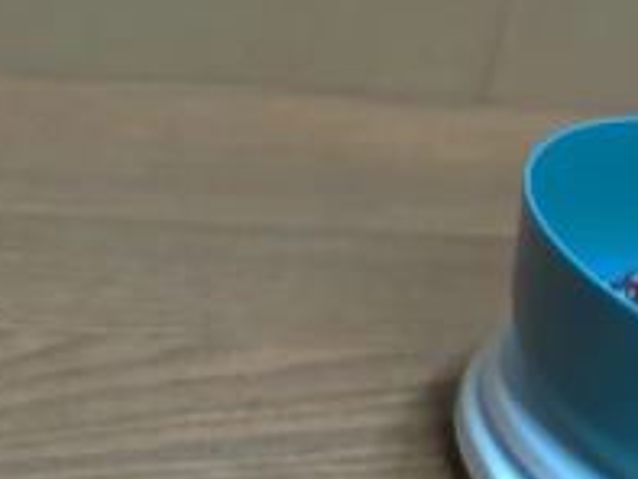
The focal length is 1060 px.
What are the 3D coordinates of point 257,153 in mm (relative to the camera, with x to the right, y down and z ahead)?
(-34, -45, 559)

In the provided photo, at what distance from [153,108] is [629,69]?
30.3 centimetres

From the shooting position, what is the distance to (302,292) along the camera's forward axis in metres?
0.454

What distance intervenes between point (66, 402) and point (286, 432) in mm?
77

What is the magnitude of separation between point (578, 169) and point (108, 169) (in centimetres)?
22.4

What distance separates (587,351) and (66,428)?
0.533 ft

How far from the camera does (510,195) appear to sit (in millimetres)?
576

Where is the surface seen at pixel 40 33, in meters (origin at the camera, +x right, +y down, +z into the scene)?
(-0.160, -0.119, 0.590)

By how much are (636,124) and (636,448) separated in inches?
5.25

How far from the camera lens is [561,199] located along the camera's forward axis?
15.31 inches

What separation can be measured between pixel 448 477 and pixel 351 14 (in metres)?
0.336

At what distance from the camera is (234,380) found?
0.393 meters

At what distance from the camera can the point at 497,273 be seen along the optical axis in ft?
1.659

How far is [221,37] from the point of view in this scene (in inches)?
24.48

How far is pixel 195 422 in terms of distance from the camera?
0.368 metres

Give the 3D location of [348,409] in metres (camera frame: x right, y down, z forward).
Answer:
(0.008, 0.061, 0.394)

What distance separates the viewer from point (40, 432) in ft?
1.127

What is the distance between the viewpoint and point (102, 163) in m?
0.517
